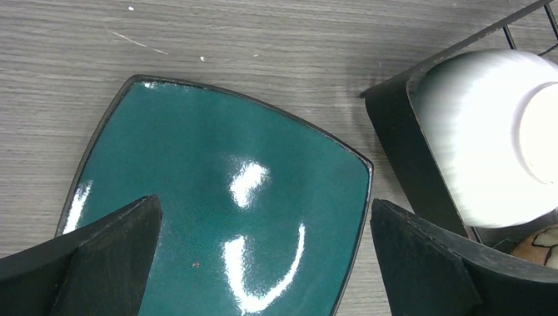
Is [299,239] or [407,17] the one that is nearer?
[299,239]

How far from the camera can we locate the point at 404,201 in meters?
0.27

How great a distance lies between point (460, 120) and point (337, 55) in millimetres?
100

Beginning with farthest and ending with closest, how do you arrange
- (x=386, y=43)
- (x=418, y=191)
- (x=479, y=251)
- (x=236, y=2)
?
(x=386, y=43), (x=236, y=2), (x=418, y=191), (x=479, y=251)

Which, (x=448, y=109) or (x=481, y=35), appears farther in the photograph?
(x=481, y=35)

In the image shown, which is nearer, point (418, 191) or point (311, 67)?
point (418, 191)

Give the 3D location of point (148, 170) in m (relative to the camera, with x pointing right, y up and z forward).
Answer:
(-0.081, -0.008, 0.220)

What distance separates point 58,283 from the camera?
0.08 m

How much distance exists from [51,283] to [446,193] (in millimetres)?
187

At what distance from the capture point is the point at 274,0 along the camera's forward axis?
0.828ft

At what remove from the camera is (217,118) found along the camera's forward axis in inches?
8.87

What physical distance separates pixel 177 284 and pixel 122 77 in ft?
0.46

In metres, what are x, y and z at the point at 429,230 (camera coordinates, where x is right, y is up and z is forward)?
(0.043, -0.021, 0.104)

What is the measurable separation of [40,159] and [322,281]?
201 mm

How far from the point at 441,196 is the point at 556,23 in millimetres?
192

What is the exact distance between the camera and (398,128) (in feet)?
0.69

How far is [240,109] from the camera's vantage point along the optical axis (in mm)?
227

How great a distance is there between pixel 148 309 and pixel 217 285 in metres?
0.04

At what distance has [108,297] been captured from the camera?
0.10 meters

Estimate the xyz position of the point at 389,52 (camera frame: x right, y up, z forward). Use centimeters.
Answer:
(8.2, 7.9, 26.9)

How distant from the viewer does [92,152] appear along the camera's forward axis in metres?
0.21

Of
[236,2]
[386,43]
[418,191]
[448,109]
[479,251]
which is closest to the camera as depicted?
[479,251]

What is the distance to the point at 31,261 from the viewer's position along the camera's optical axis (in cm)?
7.8
